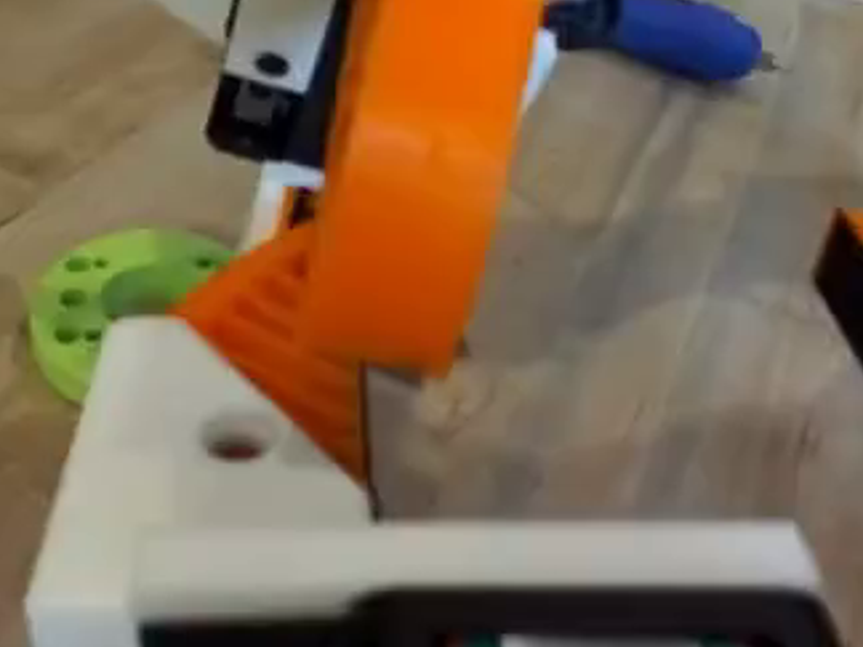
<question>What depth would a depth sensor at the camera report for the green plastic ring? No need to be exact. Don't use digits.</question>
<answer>fifteen inches</answer>
